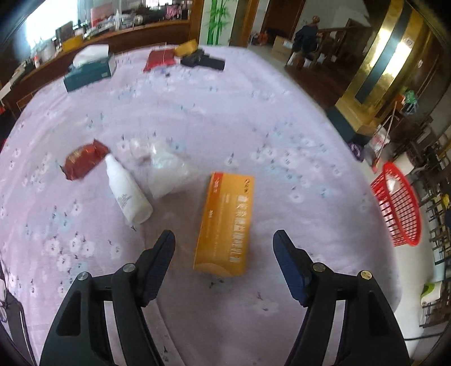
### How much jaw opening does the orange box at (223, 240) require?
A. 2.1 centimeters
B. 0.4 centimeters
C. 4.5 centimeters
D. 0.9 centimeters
C

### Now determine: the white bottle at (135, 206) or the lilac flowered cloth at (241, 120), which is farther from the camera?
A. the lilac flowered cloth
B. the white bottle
A

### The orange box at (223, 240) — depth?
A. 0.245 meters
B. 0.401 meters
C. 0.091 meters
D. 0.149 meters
D

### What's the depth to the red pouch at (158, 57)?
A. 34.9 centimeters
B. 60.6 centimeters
A

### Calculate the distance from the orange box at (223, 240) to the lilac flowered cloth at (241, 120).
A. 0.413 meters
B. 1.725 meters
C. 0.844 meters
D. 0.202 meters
D

